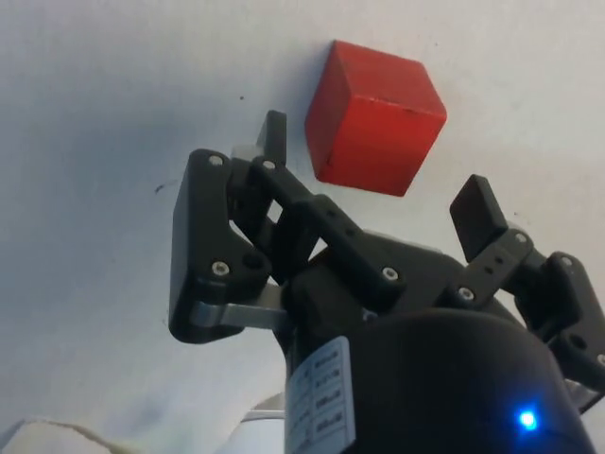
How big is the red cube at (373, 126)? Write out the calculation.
Physical size ≈ 6.9 cm
Edges: (357, 188), (393, 55)
Apparent size = √((393 − 357)² + (188 − 55)²) = 138 px
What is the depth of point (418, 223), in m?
0.378
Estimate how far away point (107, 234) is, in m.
0.355
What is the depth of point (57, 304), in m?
0.394
